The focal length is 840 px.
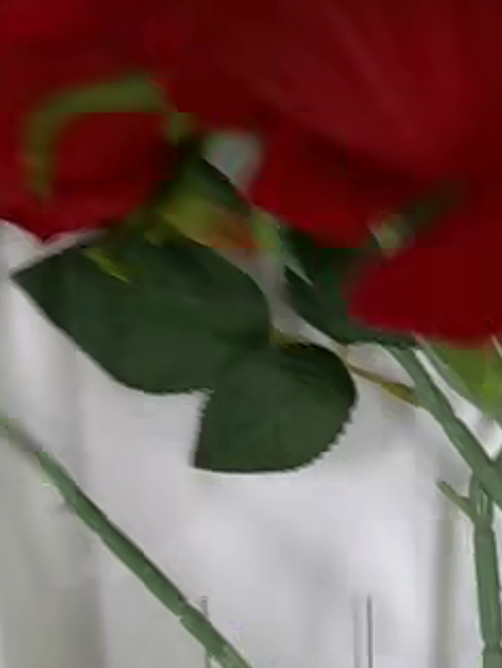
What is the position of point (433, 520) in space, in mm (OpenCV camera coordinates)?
(55, 56, 249)

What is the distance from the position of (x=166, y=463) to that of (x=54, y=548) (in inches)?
1.86

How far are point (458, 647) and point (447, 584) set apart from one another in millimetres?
22

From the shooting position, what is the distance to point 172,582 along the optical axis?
0.852ft

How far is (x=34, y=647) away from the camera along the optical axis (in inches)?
10.20

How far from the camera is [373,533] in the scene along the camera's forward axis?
251 millimetres

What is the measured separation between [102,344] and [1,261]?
4.0 centimetres

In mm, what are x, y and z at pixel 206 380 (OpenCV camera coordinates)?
(-12, 13, 232)

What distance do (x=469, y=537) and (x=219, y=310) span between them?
0.103m

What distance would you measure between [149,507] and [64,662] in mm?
63

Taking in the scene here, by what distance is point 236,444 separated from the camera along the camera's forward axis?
0.238 metres

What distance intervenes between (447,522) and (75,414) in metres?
0.118

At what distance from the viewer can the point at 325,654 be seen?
0.258m

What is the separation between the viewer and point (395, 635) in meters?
0.255

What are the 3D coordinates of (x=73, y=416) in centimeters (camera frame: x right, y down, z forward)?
(-5.5, 2.6, 25.4)

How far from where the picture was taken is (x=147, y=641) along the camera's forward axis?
26.4 centimetres

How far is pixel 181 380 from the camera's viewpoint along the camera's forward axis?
0.234m

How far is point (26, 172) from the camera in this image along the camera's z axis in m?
0.180
